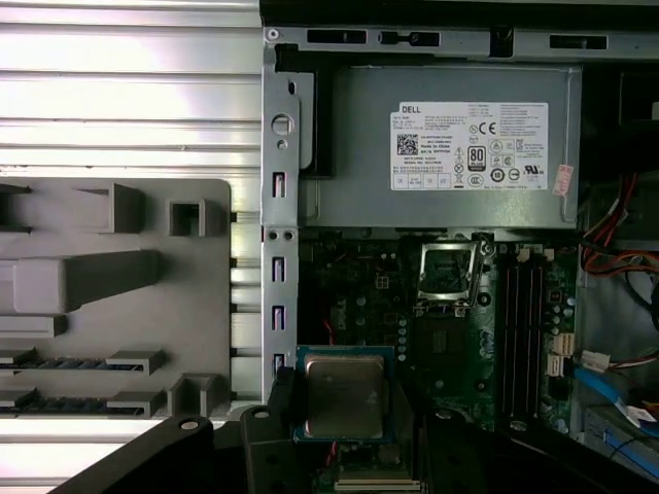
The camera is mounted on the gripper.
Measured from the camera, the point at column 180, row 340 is 354 millimeters away.
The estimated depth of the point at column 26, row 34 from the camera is 345 millimeters.
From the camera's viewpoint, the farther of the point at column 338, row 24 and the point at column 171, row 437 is the point at column 338, row 24.
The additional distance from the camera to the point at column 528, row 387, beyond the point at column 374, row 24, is 161 millimeters.
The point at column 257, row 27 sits 346 millimeters from the camera.
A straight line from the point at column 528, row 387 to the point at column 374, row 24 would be 310 millimeters long.
